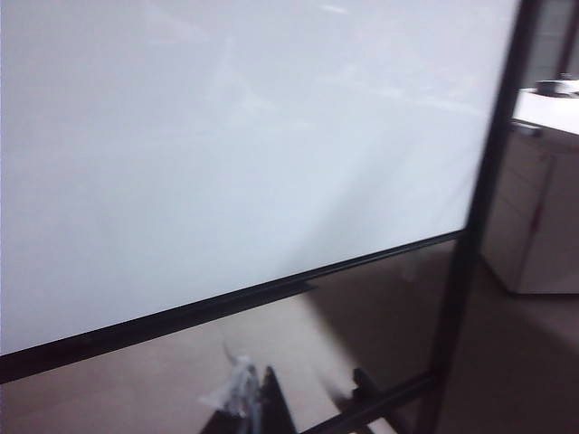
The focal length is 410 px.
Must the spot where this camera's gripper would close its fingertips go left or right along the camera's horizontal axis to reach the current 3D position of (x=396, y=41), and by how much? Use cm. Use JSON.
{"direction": "right", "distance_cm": 12.6}

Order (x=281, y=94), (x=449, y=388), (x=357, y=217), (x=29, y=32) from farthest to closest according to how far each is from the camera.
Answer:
(x=449, y=388) > (x=357, y=217) > (x=281, y=94) > (x=29, y=32)

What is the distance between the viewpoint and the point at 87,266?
1.377ft

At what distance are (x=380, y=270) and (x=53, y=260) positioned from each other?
1589mm

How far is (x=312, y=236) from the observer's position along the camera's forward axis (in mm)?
547

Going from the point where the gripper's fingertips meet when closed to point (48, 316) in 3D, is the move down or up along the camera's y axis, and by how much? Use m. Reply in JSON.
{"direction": "down", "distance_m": 0.062}

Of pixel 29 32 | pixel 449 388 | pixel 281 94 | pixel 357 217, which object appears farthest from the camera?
pixel 449 388

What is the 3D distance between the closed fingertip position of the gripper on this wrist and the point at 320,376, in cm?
132.0

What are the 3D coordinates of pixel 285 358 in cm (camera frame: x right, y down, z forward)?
(-4.0, 47.6, 139.1)

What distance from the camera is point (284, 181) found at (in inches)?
19.27

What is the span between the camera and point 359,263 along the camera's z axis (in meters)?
0.61

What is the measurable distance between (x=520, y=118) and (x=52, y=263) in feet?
3.83

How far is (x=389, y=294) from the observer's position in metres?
1.71

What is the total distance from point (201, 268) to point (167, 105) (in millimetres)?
193

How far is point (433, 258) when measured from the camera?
77.01 inches

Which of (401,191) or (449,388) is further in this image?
(449,388)

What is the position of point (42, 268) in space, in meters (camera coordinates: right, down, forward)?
(-0.247, 0.049, 0.400)

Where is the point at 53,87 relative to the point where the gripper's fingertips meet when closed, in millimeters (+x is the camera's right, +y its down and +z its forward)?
(-190, -145, 242)

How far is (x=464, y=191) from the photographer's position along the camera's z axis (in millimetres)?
660

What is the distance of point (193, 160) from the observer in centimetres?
42.4

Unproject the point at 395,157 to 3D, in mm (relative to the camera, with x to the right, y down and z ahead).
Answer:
(134, -82, 560)

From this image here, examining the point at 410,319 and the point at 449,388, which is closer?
the point at 449,388

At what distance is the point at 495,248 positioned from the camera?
1727 millimetres

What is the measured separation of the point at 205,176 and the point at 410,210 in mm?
324

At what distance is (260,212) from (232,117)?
0.398ft

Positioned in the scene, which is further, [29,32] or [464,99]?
[464,99]

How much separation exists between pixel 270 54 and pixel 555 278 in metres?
1.58
